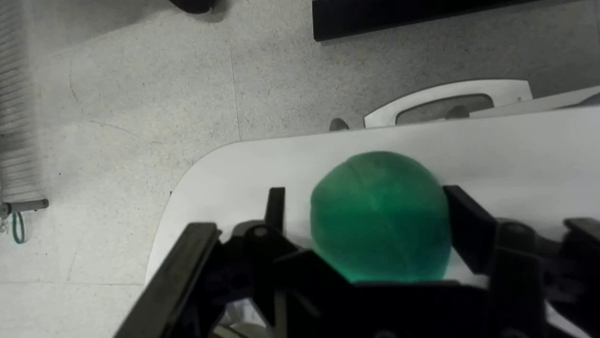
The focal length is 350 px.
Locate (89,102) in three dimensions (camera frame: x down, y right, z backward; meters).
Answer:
(-0.174, -0.548, -0.928)

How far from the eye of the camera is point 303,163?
222 millimetres

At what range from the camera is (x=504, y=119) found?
0.596 ft

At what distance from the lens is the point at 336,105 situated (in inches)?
26.88

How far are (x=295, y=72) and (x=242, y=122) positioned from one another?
0.518 ft

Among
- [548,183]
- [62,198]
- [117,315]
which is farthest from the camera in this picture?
[62,198]

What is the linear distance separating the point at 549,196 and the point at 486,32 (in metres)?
0.49

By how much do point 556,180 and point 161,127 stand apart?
82.1cm

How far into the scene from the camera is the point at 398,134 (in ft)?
0.66

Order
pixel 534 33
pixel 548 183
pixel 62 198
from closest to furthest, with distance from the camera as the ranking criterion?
pixel 548 183 → pixel 534 33 → pixel 62 198

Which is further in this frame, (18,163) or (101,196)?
(18,163)

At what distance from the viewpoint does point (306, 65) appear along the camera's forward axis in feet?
2.30

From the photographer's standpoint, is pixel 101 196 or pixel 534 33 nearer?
pixel 534 33

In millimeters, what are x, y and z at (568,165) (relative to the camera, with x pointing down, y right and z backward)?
(-2, 130, -171)

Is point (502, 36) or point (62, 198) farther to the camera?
point (62, 198)

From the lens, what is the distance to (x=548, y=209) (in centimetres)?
17.3

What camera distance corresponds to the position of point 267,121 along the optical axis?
744mm

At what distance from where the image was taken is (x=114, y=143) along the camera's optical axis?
2.961 feet

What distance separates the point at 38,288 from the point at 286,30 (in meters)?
1.01

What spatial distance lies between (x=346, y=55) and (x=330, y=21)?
0.07m

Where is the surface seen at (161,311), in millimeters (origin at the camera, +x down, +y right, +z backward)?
(34, -33, -86)

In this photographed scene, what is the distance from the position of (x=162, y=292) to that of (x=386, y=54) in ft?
2.06

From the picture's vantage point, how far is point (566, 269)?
0.371ft
